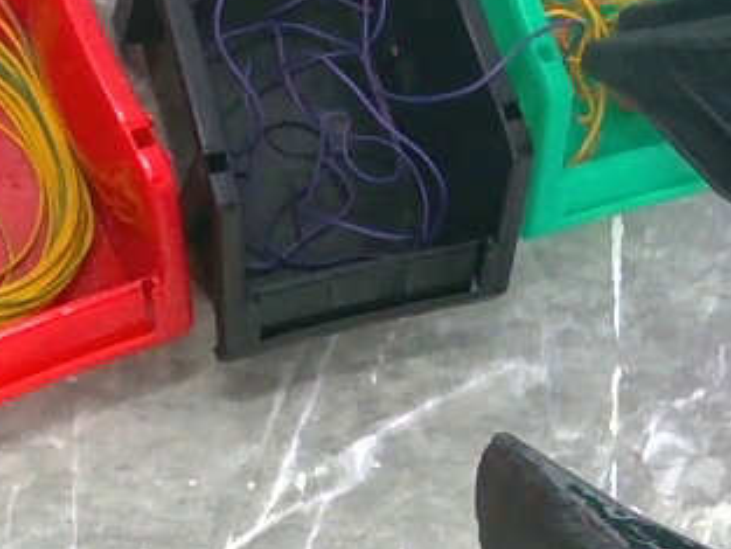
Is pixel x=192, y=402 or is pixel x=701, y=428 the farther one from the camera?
Pixel x=701, y=428
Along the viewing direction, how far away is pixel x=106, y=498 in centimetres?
Approx. 36.1 cm
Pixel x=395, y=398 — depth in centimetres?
Approx. 41.2 cm
